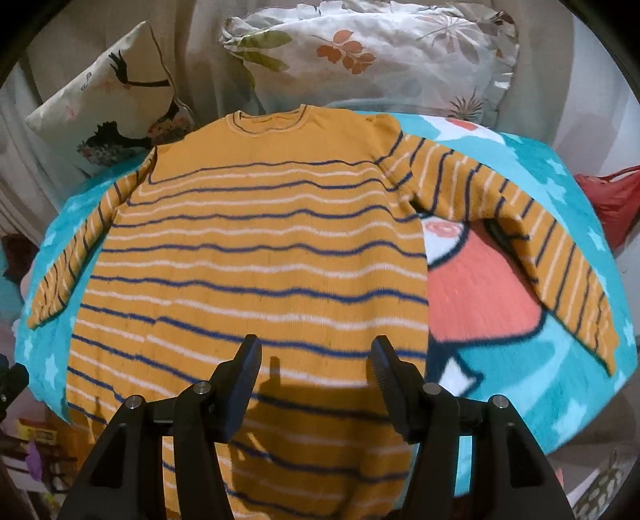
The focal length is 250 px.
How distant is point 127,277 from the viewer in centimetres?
21.4

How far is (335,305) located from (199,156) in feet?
0.988

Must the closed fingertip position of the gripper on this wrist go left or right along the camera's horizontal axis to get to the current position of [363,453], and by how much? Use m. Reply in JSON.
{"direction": "right", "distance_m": 0.029}

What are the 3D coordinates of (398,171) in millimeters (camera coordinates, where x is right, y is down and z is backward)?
(85, -106, -229)

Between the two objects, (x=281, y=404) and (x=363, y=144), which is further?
(x=363, y=144)

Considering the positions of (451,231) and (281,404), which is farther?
(451,231)

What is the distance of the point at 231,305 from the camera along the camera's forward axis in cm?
18.8

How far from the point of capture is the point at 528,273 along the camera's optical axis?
17.3 centimetres

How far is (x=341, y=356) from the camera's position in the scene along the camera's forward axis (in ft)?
0.523

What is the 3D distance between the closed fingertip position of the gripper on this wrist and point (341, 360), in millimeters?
39

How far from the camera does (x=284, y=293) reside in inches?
7.37

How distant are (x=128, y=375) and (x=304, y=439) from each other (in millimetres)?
154

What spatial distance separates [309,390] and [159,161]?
411mm

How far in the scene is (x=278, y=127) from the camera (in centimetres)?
32.0

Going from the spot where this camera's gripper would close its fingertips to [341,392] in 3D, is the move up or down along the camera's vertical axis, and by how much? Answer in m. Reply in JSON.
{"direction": "down", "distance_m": 0.040}

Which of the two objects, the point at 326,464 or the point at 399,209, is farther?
the point at 399,209

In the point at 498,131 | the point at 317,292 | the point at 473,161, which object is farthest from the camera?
the point at 498,131

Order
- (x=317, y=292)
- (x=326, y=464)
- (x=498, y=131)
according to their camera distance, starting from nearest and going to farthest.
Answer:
1. (x=326, y=464)
2. (x=317, y=292)
3. (x=498, y=131)

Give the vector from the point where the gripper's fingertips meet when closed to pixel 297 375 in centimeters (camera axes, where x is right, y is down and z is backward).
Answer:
(-1.4, 3.1, -2.5)

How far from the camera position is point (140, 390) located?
143mm

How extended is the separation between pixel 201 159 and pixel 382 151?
0.818 ft

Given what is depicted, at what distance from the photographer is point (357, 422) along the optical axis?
13.5 centimetres

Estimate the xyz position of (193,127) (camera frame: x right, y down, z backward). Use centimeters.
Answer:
(-24.7, -29.6, -38.7)

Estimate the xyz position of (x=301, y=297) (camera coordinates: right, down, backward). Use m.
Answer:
(-0.011, 0.017, -0.183)

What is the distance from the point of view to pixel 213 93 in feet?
1.122

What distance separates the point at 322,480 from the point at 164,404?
0.381ft
